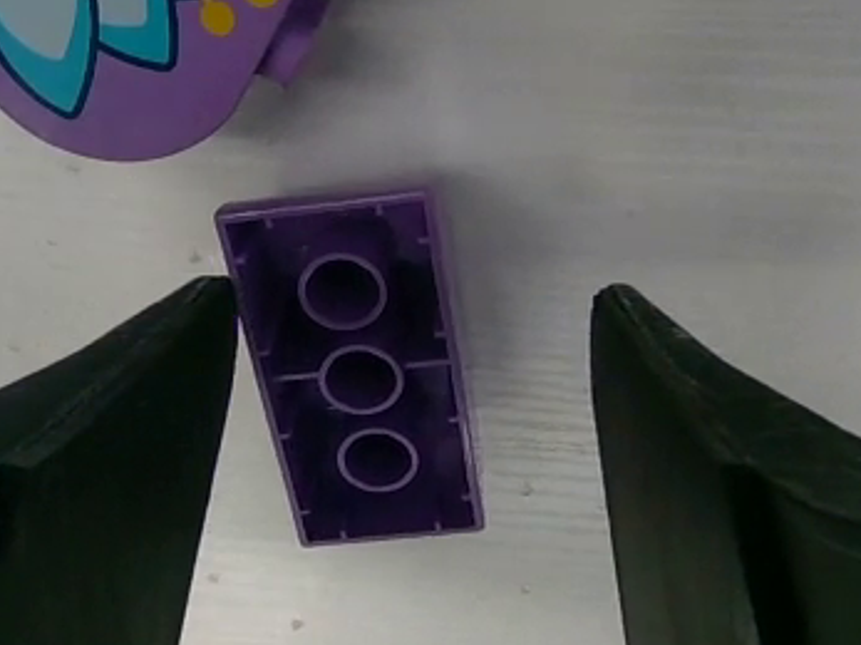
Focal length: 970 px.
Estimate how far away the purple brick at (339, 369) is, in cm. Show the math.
Real size: about 3.0 cm
Endpoints: (260, 381), (456, 352)
Apparent size = sqrt((456 - 260)^2 + (381 - 352)^2) = 198 px
Depth = focal length * real size / apparent size = 970 * 3.0 / 198 = 14.7 cm
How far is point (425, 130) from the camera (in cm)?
15.4
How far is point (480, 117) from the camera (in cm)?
15.3
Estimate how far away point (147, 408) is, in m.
0.11
